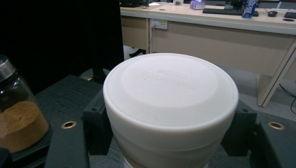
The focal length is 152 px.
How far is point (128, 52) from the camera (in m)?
2.431
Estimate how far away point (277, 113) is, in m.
1.682
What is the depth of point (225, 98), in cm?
6.6
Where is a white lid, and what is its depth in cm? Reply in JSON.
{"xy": [171, 85], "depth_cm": 7.2}
